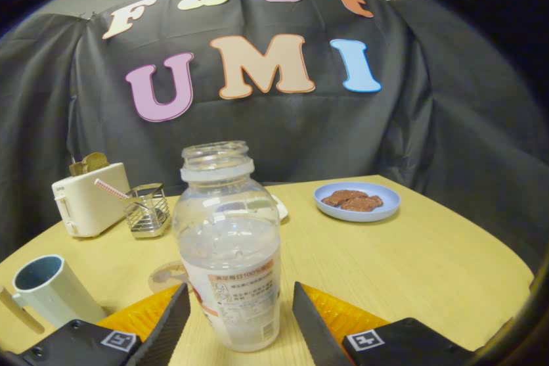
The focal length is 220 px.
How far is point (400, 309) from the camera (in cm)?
15.4
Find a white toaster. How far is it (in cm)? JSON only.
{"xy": [90, 207], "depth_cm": 39.4}
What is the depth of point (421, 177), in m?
0.65
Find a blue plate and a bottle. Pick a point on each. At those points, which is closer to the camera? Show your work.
Blue plate: pixel (373, 190), depth ≈ 43.9 cm
Bottle: pixel (224, 211), depth ≈ 10.6 cm
Compare the depths: 10.6 < 43.9
Closer to the camera: bottle
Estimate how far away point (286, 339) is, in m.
0.16
